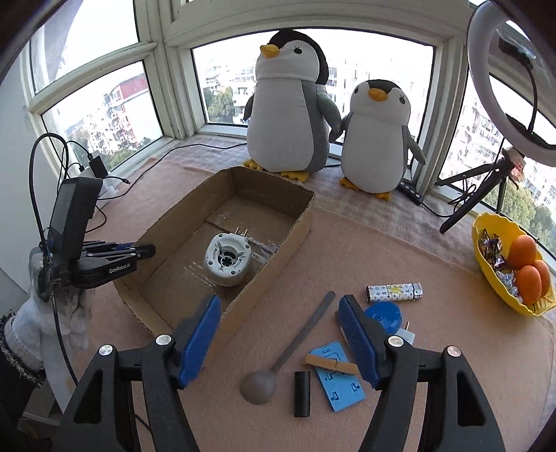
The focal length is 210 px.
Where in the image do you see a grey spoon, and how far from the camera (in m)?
[292,351], 0.212 m

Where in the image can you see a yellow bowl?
(487, 250)

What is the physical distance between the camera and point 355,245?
301 millimetres

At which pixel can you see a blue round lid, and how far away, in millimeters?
(384,315), 207 millimeters

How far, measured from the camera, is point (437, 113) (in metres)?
0.249

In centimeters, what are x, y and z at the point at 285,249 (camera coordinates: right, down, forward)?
(0.7, 0.9, 24.8)

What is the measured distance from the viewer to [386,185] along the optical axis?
13.42 inches

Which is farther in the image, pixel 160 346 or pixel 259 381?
pixel 259 381

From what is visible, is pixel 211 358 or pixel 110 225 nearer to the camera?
pixel 211 358

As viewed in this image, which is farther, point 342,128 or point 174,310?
point 342,128

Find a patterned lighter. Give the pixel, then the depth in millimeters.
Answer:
[394, 292], 237 millimeters

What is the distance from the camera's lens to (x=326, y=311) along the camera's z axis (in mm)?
242

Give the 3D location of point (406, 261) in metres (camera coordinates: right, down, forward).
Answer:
(0.187, 0.028, 0.276)

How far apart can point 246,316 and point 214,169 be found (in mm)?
356

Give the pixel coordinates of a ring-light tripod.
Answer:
(469, 198)

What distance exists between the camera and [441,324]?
0.687 feet

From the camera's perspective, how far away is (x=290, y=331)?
230mm

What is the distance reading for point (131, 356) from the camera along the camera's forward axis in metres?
0.063

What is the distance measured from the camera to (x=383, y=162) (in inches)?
12.33

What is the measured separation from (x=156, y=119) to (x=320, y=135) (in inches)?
22.19

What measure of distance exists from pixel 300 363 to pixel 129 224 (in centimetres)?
40.7

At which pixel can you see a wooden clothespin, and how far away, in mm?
[330,363], 188 mm

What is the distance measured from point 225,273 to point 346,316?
17.3 cm
